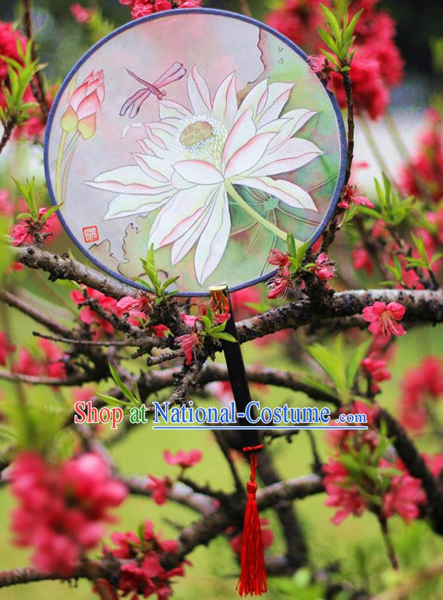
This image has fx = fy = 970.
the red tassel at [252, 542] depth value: 836 millimetres.
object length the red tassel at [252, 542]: 127 millimetres.
